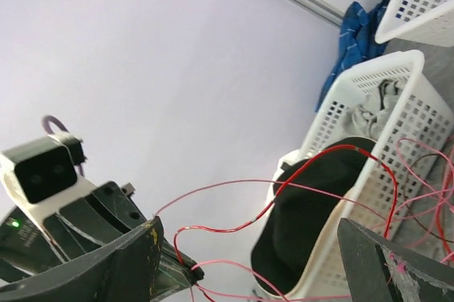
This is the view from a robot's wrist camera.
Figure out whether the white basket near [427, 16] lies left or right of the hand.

Right

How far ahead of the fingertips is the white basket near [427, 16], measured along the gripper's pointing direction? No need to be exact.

28 centimetres

